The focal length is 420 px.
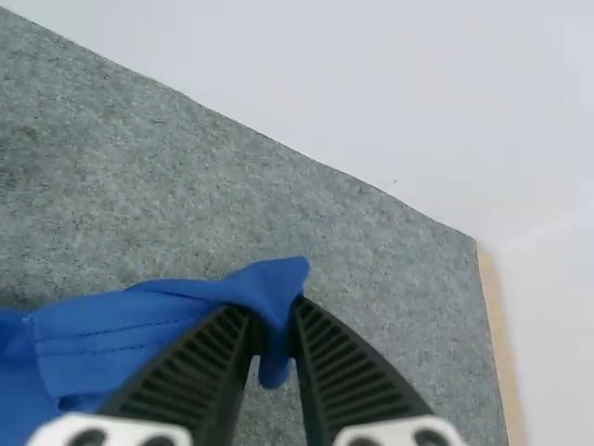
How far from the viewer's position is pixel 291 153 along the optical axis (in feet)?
1.37

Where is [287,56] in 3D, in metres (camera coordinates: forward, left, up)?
(0.338, 0.015, 0.135)

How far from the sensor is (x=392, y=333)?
1.279 feet

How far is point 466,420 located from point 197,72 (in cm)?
39.7

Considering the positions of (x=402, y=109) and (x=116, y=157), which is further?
(x=402, y=109)

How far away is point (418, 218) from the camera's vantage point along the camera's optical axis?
0.49 metres

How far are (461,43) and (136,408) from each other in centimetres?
33.0

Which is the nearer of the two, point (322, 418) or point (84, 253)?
point (322, 418)

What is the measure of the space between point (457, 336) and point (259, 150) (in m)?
0.28

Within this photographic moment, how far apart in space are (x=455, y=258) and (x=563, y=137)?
0.566ft

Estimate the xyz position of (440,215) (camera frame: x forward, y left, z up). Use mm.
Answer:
(503, -162, 10)

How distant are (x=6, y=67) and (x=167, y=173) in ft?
0.43

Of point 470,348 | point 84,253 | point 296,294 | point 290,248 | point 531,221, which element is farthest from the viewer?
point 531,221

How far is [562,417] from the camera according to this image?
16.02 inches

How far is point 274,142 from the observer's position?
41.0 cm

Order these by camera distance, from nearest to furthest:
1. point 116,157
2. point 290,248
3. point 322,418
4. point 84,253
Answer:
point 322,418
point 84,253
point 116,157
point 290,248

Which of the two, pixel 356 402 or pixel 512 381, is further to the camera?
pixel 512 381

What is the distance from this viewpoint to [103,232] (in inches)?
11.19

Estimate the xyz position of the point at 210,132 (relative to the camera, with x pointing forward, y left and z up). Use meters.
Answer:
(0.372, 0.085, 0.081)

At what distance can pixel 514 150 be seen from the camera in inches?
16.02

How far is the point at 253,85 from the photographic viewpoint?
0.36 meters

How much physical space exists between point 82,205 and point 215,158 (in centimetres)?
11.6

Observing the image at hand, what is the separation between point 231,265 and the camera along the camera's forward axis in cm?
32.7
